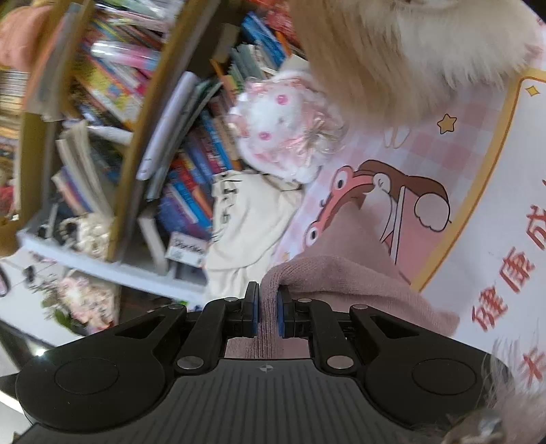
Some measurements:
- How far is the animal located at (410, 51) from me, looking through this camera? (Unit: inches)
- 6.1 inches
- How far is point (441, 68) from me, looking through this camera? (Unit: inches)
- 6.2 inches
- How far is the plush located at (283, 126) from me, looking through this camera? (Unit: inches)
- 14.1 inches
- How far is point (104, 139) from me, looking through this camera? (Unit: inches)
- 17.6 inches
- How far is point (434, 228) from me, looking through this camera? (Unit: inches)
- 7.7 inches
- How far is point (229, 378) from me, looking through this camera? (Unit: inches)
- 2.1 inches
